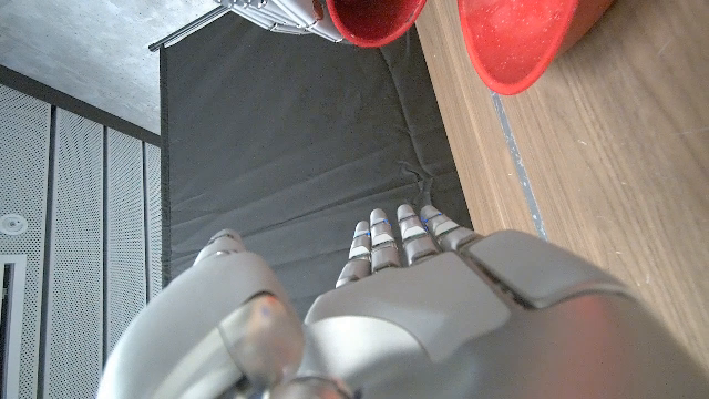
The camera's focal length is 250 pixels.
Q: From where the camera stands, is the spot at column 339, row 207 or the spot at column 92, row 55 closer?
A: The spot at column 339, row 207
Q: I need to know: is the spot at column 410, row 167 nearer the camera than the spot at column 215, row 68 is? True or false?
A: True
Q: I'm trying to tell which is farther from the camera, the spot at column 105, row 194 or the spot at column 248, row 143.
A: The spot at column 105, row 194
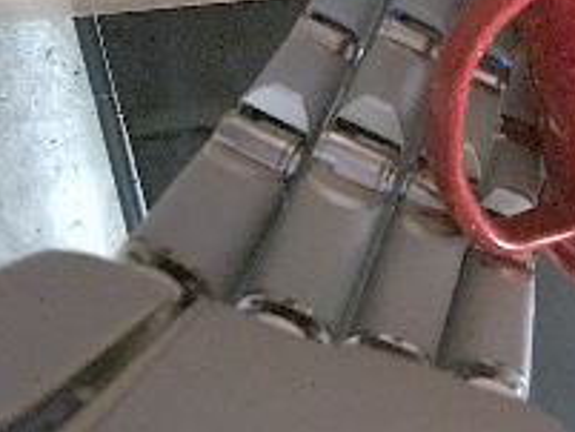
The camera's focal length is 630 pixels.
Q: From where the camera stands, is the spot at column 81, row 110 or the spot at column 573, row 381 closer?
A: The spot at column 573, row 381
